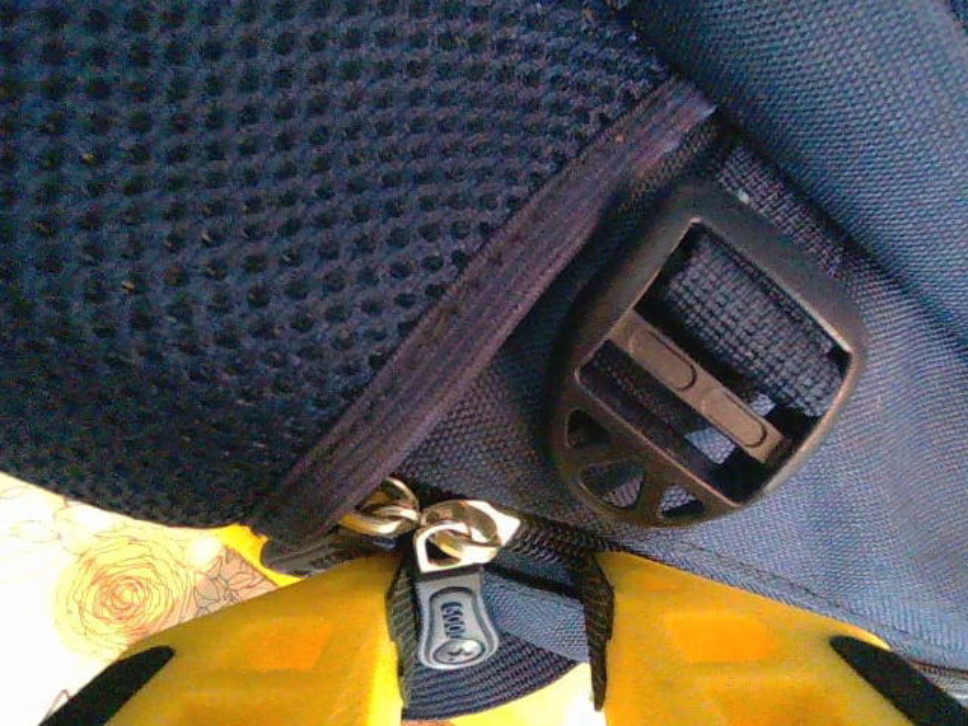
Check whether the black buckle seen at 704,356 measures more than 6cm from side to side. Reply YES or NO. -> NO
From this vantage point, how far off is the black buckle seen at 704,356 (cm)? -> Estimated at 7.4cm.
